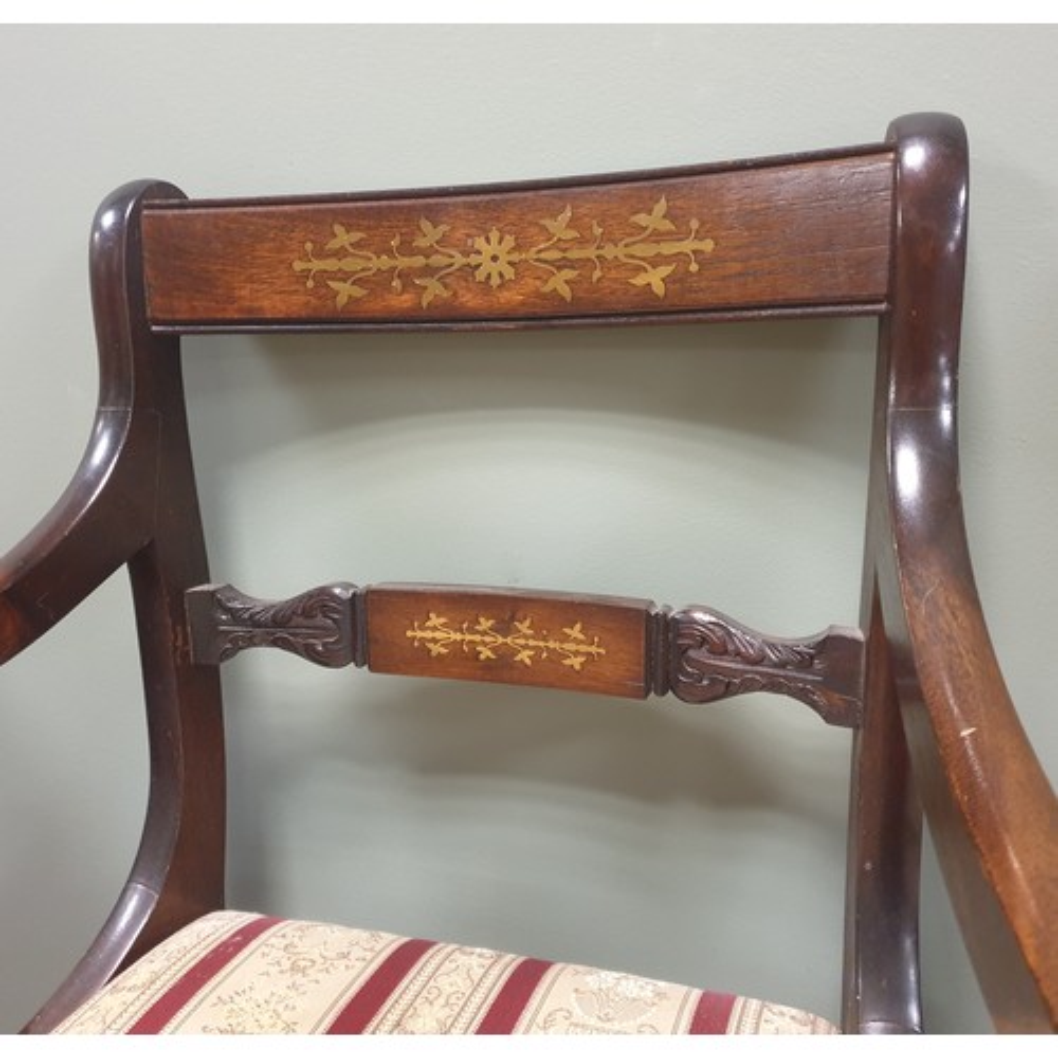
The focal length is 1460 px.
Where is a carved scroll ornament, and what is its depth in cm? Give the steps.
Location: (764, 665)
Opposite edges: (671, 648), (860, 680)
Size in the image = √((860 − 671)² + (680 − 648)²) = 192 px
Real size ≈ 10.5 cm
Distance = focal length × real size / size in the image = 1460 × 10.5 / 192 = 79.8 cm
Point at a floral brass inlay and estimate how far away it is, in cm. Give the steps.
Location: (508, 259)
Opposite edges: (297, 267), (712, 246)
Size in the image = √((712 − 297)² + (267 − 246)²) = 416 px
Real size ≈ 23.0 cm
Distance = focal length × real size / size in the image = 1460 × 23.0 / 416 = 80.7 cm
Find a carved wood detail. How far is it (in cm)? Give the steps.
Location: (536, 642)
Opposite edges: (187, 604), (860, 673)
Size in the image = √((860 − 187)² + (673 − 604)²) = 677 px
Real size ≈ 39.0 cm
Distance = focal length × real size / size in the image = 1460 × 39.0 / 677 = 84.1 cm
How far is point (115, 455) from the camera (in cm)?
86.9
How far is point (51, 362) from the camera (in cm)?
100.7
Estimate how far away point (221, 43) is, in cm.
91.4
